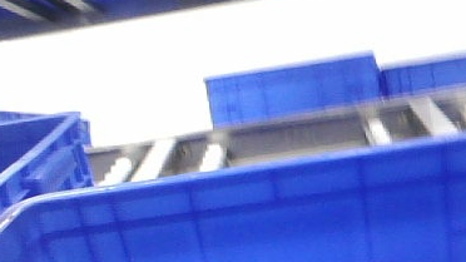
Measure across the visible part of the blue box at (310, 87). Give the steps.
Physical size: about 42.5 cm
Edges: (210, 103), (378, 78)
Size in the image = sqrt((378 - 210)^2 + (103 - 78)^2) = 170 px
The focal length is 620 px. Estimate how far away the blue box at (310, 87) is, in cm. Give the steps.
Depth = focal length * physical size / size in the image = 620 * 42.5 / 170 = 155.0 cm
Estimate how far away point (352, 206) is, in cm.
50.2
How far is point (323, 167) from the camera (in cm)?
48.9
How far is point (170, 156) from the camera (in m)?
1.123
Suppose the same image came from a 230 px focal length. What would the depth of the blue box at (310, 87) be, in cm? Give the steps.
Depth = focal length * physical size / size in the image = 230 * 42.5 / 170 = 57.5 cm
